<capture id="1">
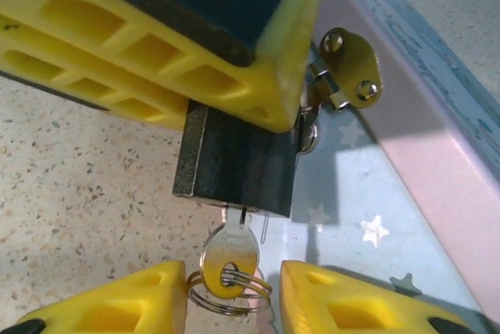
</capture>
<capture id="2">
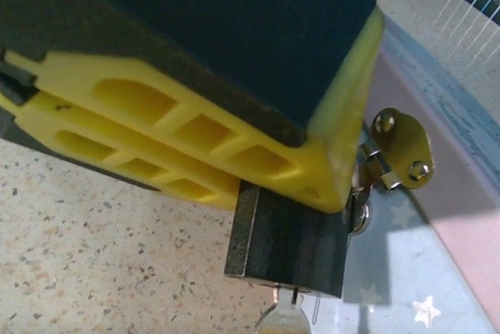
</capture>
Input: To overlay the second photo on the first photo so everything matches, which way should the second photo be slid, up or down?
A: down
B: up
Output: B
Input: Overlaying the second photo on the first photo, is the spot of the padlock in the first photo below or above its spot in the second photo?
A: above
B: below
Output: A
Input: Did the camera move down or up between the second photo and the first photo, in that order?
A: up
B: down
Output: B
